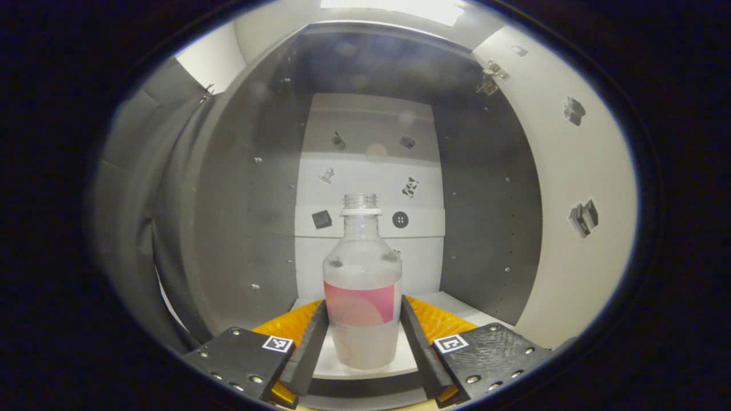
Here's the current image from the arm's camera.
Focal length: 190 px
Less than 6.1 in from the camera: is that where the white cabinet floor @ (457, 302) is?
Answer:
no
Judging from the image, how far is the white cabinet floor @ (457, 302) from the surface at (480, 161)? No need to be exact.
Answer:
14 in
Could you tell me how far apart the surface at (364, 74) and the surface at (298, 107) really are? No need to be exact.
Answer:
8 in
